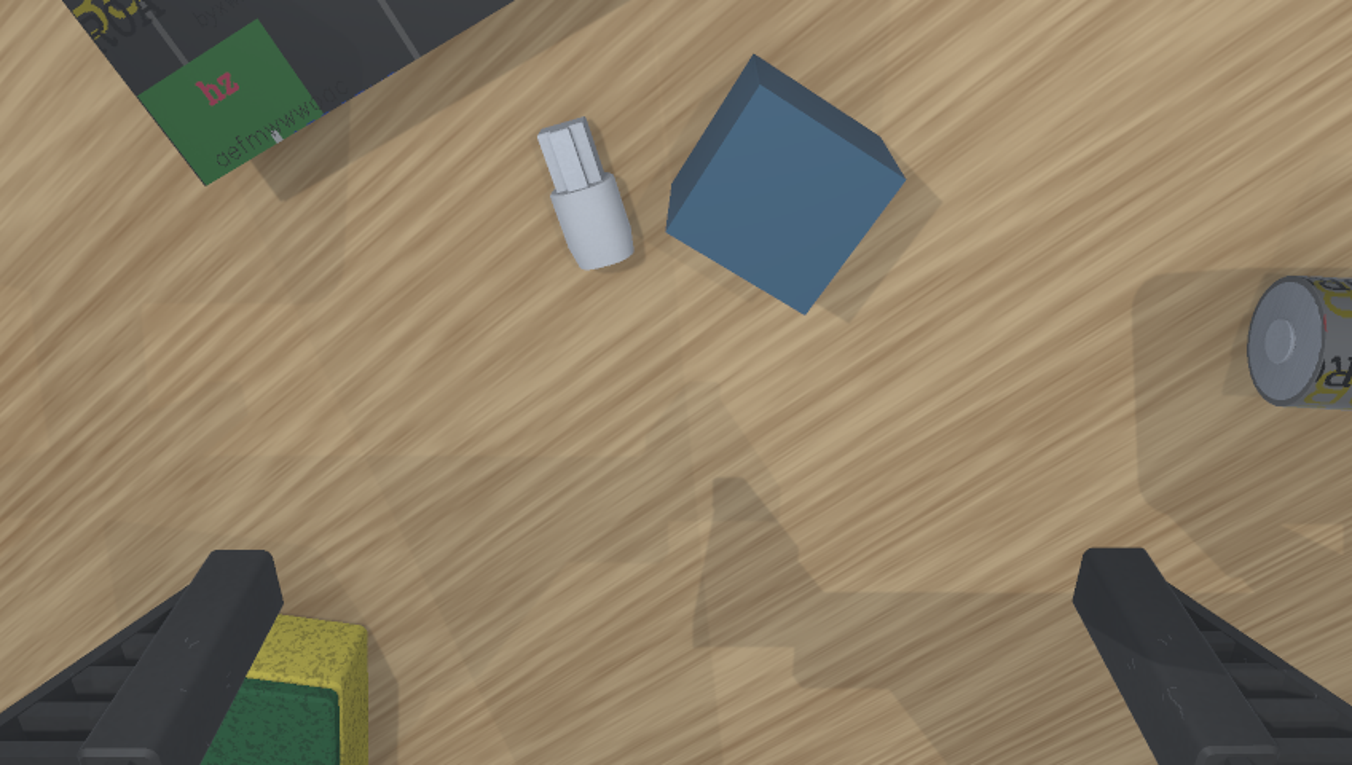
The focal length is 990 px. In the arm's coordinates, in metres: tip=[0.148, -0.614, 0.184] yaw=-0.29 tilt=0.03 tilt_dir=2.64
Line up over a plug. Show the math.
Plug: at (585, 196)
Spot straight below the gripper: (695, 233)
Offset right in the picture ≈ -0.027 m
Offset up in the picture ≈ 0.000 m
Picture right, in the arm's axes = (cos(yaw), sin(yaw)) = (cos(-0.29), sin(-0.29)) = (0.958, -0.286)
Picture up, in the arm's axes = (-sin(yaw), cos(yaw)) = (0.286, 0.958)
Move = offset right * picture right + offset up * picture up = -0.027 * (0.958, -0.286) + 0.000 * (0.286, 0.958) = (-0.026, 0.008) m
Target = tip + move = (0.148, -0.614) + (-0.026, 0.008) = (0.122, -0.606) m
Distance to move = sqrt((-0.026)^2 + 0.008^2) = 0.027 m
Lined up to begin with (within 0.02 m)? 0.027 >= 0.02, so no
